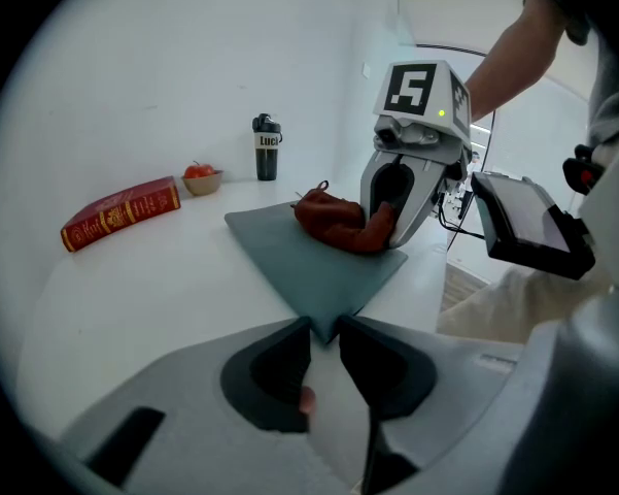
The distance between the camera and point (175, 216) comes out to 251mm.
Seen from the camera, point (298, 149) lies at a depth of 593mm.
Measured point to point, point (175, 216) and point (298, 149) are 539mm apart.
